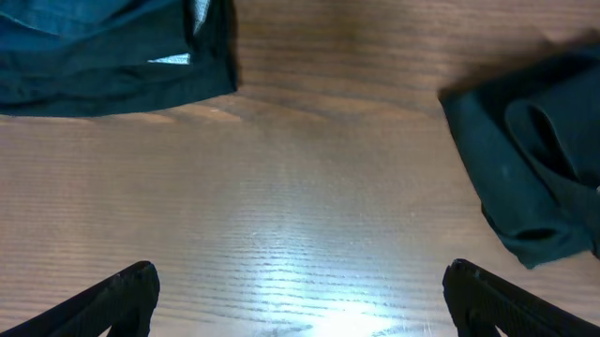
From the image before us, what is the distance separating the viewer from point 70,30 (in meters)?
0.179

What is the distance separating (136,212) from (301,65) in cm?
19.6

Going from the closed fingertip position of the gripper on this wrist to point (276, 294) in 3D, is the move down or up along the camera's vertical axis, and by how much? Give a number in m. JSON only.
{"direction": "down", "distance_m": 0.077}

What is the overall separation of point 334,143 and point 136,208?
0.609ft

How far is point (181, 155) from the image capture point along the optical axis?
0.269 m

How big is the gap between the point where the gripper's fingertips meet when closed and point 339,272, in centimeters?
18.4

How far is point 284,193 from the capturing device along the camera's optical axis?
0.874ft

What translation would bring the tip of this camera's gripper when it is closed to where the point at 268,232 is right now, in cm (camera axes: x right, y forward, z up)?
(-2.9, 17.3, -2.2)

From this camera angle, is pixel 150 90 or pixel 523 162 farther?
pixel 150 90

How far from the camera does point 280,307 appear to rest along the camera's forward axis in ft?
0.883

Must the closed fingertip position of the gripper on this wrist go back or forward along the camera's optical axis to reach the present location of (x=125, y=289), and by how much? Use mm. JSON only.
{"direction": "back", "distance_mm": 17}

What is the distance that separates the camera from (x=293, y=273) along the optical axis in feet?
0.879

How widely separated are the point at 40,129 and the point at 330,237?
0.278 metres

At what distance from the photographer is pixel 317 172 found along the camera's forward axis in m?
0.265

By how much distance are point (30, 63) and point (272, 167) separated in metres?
0.205

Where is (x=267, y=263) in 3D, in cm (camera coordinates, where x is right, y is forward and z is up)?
(-3.1, 26.9, -8.3)

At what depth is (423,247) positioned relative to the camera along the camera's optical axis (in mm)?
263

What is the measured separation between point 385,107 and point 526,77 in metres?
0.118

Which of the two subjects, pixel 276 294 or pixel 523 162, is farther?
pixel 276 294

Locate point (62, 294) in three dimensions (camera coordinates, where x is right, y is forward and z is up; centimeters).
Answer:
(-22.1, 27.6, -11.5)

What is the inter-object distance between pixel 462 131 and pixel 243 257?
215 millimetres

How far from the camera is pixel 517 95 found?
0.242 meters

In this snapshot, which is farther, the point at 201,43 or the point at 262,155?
the point at 262,155

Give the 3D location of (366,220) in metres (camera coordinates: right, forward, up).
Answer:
(0.055, 0.265, -0.045)

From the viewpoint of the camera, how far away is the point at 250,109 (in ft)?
0.871
